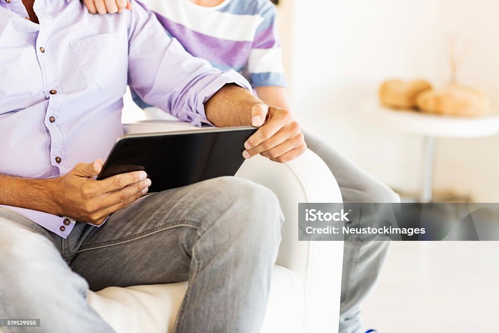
For this image, determine the depth of the baked pastry at pixel <453, 101>. Answer in metres. -> Approx. 2.49 m.
Tell me which of pixel <498, 198> and pixel <329, 229> sits nearer to the lens. -> Pixel <329, 229>.
how far between the baked pastry at pixel <453, 101> and the black digital tablet at pixel <179, 155>
Answer in metres. -> Approx. 1.35 m.
What depth does the camera see the black digital tablet at pixel <179, 155> at in metres? -> Approx. 1.36 m.
